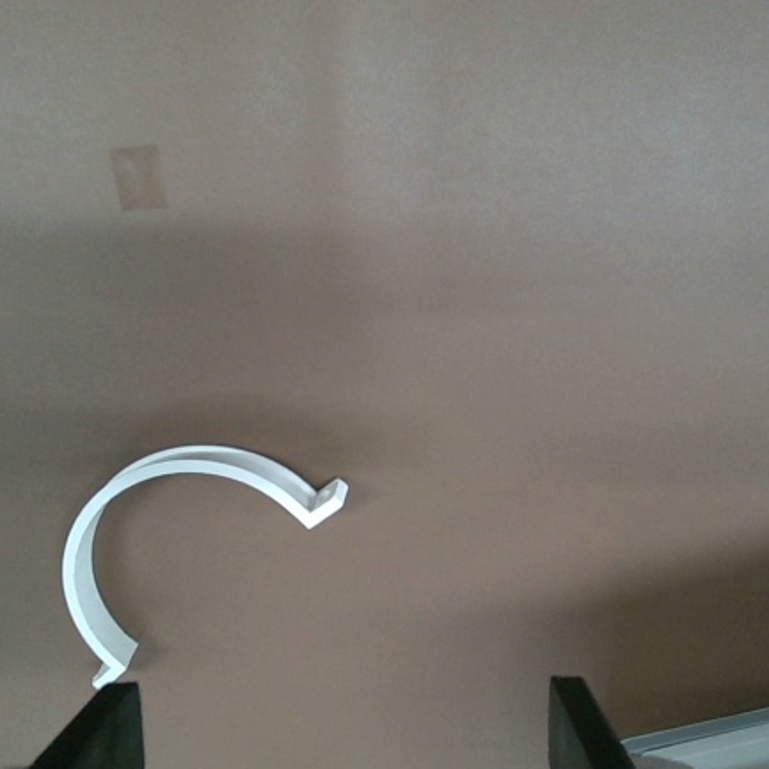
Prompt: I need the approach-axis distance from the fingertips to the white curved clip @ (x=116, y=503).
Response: 0.232 m.

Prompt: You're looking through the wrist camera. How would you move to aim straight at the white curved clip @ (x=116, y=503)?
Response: Left by 0.149 m, then up by 0.001 m.

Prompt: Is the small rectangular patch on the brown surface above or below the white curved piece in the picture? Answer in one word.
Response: Above

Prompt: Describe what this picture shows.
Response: A white C-shaped piece with outward-bent ends lies on a plain brown surface, with two dark gripper fingertips at the bottom edge and part of a pale grey object in the lower right corner.

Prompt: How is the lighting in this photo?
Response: The lighting is dim and uneven, with soft shadows across the brown surface.

